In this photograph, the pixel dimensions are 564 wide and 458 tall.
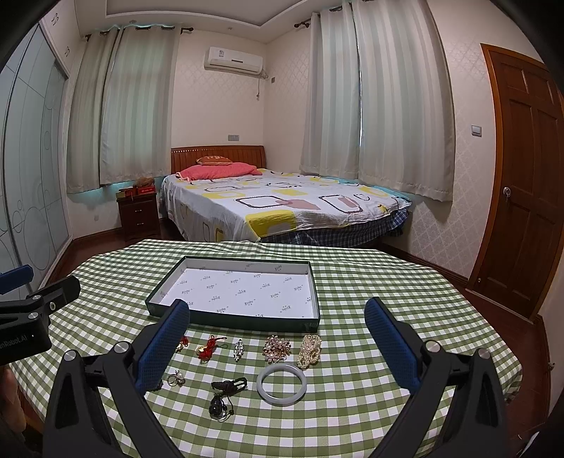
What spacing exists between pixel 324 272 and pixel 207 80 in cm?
295.6

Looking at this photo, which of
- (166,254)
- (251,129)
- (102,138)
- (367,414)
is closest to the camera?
(367,414)

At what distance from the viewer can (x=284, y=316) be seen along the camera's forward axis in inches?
15.42

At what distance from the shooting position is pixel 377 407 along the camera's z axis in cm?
20.0

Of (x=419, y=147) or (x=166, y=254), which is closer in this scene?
(x=166, y=254)

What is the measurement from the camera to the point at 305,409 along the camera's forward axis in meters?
0.21

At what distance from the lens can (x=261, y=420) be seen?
198 millimetres

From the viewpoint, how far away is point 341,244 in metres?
1.12

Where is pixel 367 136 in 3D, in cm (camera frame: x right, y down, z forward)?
(81.8, -92.5, 162.0)

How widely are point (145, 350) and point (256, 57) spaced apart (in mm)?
3503

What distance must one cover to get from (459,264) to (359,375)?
1.65 m

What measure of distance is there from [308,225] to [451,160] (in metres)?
1.28

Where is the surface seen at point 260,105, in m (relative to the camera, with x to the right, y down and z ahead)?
(-0.219, -2.048, 2.783)

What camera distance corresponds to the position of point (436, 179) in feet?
4.02

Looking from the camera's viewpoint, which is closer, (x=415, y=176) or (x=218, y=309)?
(x=218, y=309)

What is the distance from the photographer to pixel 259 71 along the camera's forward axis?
2.43 metres

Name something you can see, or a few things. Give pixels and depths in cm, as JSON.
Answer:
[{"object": "tray", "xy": [243, 322], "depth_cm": 34.7}]

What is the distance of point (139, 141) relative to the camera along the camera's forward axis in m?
1.93
